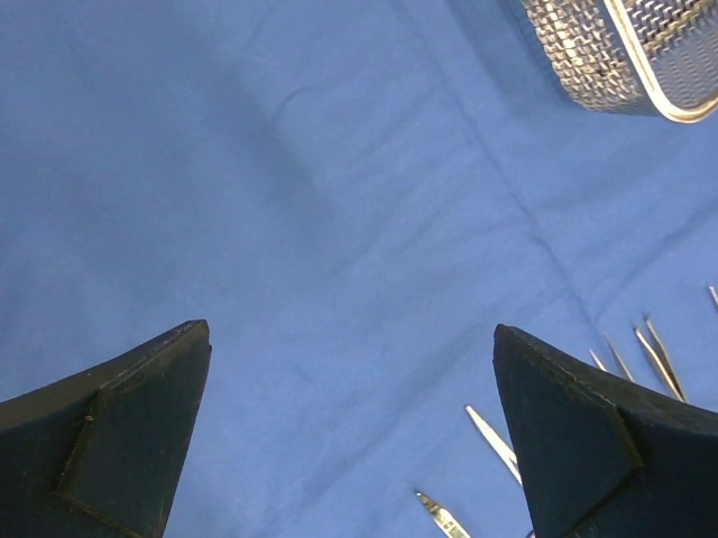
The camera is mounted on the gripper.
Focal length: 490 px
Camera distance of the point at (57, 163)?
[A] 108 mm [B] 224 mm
B
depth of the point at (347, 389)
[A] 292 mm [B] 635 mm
A
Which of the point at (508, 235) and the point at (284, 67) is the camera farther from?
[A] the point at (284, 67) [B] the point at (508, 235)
B
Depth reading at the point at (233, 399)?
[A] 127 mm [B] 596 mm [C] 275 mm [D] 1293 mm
C
